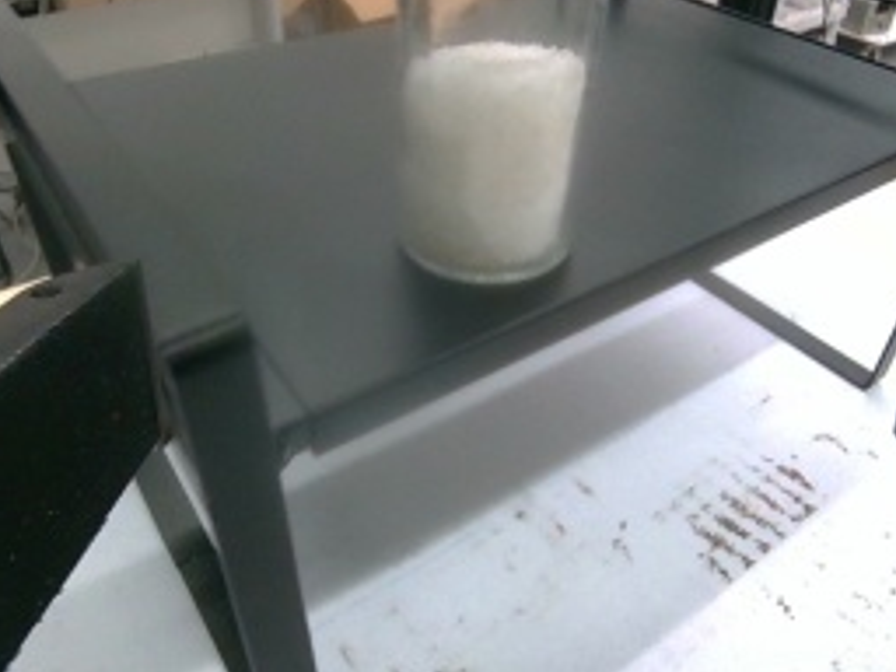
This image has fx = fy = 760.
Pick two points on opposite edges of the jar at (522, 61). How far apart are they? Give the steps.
True span ≈ 4.0 cm
Opposite edges: (404, 61), (589, 61)
Apparent span = 589 − 404 = 185 px
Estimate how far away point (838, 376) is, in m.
0.388
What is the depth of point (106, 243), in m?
0.142
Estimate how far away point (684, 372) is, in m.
0.384
